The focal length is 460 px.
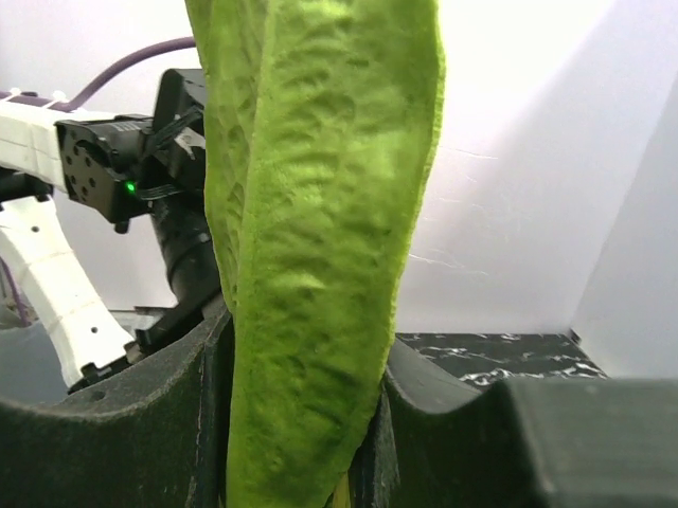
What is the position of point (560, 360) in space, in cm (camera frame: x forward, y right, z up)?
(82.8, 39.2, -18.9)

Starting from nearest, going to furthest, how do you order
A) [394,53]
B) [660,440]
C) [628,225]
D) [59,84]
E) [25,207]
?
[660,440]
[394,53]
[25,207]
[59,84]
[628,225]

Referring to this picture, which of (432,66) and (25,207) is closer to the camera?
(432,66)

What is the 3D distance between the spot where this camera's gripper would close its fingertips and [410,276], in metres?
0.690

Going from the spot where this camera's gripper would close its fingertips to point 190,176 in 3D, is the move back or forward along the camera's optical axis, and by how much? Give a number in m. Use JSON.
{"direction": "forward", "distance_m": 0.108}

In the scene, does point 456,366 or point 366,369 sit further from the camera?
point 456,366

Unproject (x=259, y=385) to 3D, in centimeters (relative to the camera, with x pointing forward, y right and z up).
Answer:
(9.0, -1.6, -2.6)

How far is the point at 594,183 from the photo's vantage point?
801mm

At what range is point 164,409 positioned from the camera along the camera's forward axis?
0.070 m

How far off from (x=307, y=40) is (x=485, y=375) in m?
0.759

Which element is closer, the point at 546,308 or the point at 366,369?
the point at 366,369

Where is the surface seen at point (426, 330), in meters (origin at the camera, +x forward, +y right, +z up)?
(0.854, 0.159, -0.142)

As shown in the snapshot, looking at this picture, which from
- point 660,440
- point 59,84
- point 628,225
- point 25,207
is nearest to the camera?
point 660,440

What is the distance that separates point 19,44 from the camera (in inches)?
22.35

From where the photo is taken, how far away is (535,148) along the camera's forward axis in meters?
0.752

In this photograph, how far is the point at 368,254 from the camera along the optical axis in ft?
0.270

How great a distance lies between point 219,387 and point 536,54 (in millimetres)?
732

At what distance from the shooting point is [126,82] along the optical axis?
1.983ft

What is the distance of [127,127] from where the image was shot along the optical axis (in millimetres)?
309

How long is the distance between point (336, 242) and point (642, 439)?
0.183 feet

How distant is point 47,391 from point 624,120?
3.121 ft

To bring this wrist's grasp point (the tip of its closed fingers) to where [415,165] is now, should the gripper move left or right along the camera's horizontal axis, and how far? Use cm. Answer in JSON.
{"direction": "right", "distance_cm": 2.9}

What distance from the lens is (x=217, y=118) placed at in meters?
0.110

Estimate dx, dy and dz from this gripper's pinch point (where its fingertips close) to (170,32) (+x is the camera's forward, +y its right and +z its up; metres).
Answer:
(0.444, -0.207, 0.311)

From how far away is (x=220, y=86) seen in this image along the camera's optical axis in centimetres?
10.8

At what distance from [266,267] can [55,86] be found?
0.670 m

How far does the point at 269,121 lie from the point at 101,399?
2.11 inches
